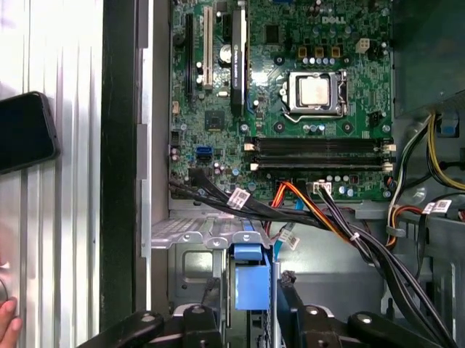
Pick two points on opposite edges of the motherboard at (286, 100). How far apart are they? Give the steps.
Real size ~ 24.5 cm
Opposite edges: (171, 100), (391, 100)
Size in pixels = 391 - 171 = 220 px
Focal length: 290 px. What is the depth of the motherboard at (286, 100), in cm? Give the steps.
Distance from the camera = focal length * real size / size in pixels = 290 * 24.5 / 220 = 32.3 cm
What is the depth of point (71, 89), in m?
0.333
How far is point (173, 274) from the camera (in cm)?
32.5
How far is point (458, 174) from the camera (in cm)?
32.3
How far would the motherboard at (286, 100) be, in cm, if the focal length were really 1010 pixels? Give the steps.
Distance from the camera = focal length * real size / size in pixels = 1010 * 24.5 / 220 = 112.5 cm
